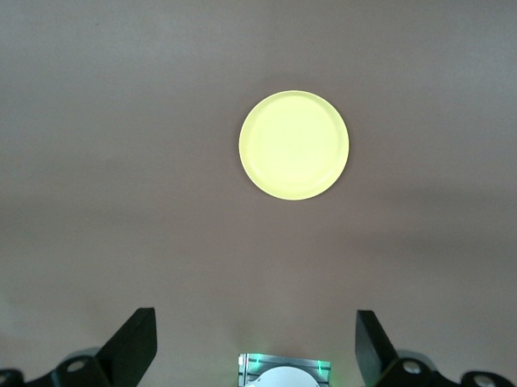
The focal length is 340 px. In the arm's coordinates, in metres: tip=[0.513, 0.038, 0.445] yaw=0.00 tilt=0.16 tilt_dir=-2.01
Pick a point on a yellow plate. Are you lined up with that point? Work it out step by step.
Yellow plate: at (293, 137)
Spot straight below the gripper: (291, 163)
Error right in the picture ≈ 0.003 m
Error up in the picture ≈ 0.045 m
Picture right, in the arm's axes = (cos(yaw), sin(yaw)) = (cos(0.00), sin(0.00)) = (1.000, 0.000)
Picture up, in the arm's axes = (-sin(yaw), cos(yaw)) = (0.000, 1.000)
Move = error right × picture right + error up × picture up = 0.003 × (1.000, 0.000) + 0.045 × (0.000, 1.000) = (0.003, 0.045) m
Target = tip + move = (0.513, 0.038) + (0.003, 0.045) = (0.516, 0.083) m
Length of the move = √(0.003² + 0.045²) = 0.045 m
Lined up (within 0.02 m)? 0.045 ≥ 0.02, so no
